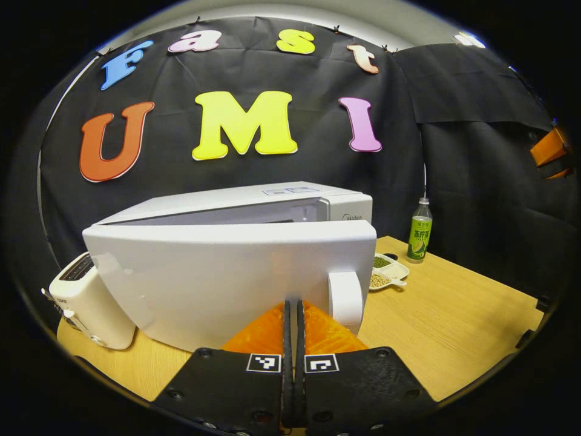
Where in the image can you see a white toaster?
(89, 303)

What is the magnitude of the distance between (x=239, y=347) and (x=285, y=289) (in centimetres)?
6.4

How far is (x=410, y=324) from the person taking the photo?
0.790ft

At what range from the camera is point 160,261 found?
0.124 metres

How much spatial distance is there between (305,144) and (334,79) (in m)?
0.397

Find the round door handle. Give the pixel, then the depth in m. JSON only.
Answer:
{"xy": [345, 301], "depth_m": 0.111}

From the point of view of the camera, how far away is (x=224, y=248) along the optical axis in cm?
12.3

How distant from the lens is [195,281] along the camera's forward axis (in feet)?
0.425

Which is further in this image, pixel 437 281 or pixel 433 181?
pixel 433 181

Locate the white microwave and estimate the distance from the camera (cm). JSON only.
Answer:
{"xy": [301, 203], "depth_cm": 23.5}

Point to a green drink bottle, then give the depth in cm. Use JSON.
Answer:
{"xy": [420, 234], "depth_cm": 41.6}

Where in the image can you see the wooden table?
[458,327]

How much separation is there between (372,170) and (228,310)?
0.754 m

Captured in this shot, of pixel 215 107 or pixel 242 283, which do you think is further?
pixel 215 107

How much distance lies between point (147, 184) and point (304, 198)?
485mm

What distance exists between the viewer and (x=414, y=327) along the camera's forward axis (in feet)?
0.760

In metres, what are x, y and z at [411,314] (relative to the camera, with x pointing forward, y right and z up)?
(0.266, 0.223, -0.204)

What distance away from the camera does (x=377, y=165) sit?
712 mm

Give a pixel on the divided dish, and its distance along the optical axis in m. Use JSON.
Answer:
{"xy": [389, 270], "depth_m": 0.410}

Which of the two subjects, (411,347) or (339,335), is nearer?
(339,335)

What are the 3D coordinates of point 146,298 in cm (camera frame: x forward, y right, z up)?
(13.5, -14.4, -8.8)

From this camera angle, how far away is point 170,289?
13.2cm

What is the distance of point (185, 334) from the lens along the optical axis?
15.1 cm
